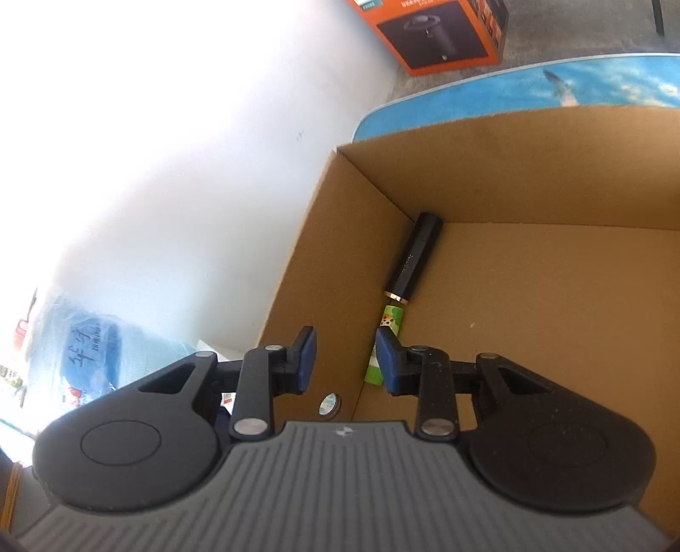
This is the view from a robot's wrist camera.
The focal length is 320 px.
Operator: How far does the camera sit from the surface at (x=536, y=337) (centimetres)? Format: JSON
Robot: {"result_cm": 19.6}
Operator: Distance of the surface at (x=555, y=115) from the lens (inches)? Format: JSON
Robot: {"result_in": 5.4}
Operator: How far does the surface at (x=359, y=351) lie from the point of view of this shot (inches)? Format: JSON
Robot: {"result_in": 10.3}
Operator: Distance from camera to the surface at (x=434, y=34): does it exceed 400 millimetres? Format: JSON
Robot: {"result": true}
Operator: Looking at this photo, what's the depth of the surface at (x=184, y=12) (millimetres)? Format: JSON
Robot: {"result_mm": 630}
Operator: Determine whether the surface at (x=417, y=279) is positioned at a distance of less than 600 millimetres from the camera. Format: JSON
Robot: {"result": true}
